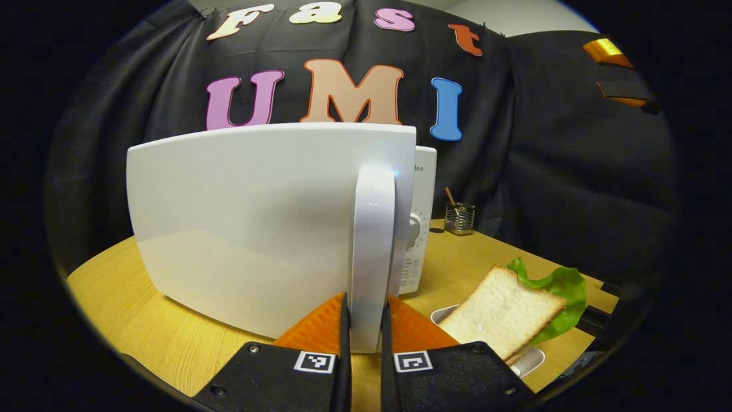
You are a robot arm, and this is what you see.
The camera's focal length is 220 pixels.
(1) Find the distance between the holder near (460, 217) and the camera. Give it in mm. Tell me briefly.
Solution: From the lens, the holder near (460, 217) is about 610 mm away.
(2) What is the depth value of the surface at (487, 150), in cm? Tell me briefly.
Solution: From where the picture was taken, the surface at (487, 150) is about 77.6 cm away.
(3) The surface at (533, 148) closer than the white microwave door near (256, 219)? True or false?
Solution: False
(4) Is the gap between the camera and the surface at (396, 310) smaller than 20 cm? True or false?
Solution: True
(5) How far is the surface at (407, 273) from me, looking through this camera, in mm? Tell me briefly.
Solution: The estimated depth of the surface at (407, 273) from the camera is 276 mm.
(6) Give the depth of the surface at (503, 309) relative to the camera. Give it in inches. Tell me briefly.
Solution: Relative to the camera, the surface at (503, 309) sits at a depth of 6.1 in.
